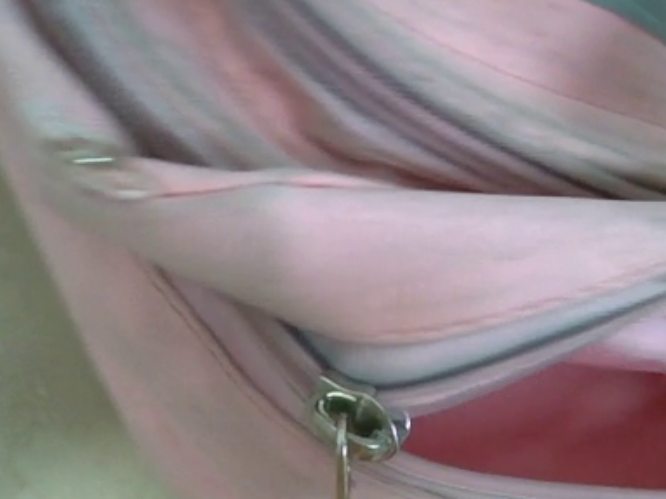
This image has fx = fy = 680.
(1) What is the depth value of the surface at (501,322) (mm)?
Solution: Around 89mm
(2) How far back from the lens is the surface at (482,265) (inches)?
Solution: Around 3.6in
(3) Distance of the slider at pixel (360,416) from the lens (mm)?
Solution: Around 91mm
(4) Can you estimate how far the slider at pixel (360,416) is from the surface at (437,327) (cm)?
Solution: Around 1.6cm
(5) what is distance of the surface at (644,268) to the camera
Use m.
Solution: Around 0.092m
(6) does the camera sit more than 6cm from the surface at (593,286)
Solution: Yes
